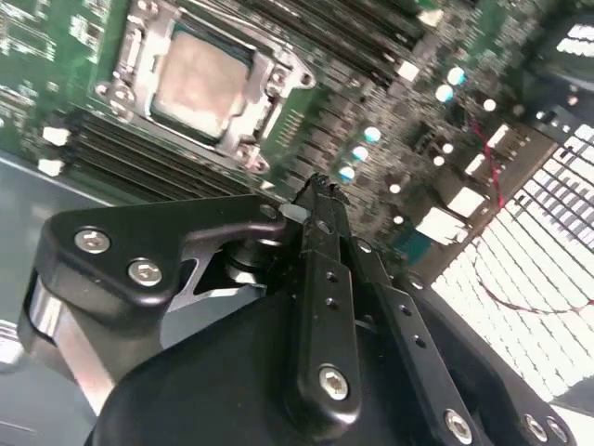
**Compute the depth of the spot at pixel (177, 90) in camera coordinates. Use inches.**
7.4

**Using depth, how far is the spot at pixel (66, 300) from the spot at pixel (205, 63) (inches)?**
5.8

**If I'm looking through this camera, how far away is the spot at pixel (69, 77) (inches)?**
7.6

**How much more distant from the viewpoint is the spot at pixel (205, 63) than the spot at pixel (66, 300) (inches)?**
4.5

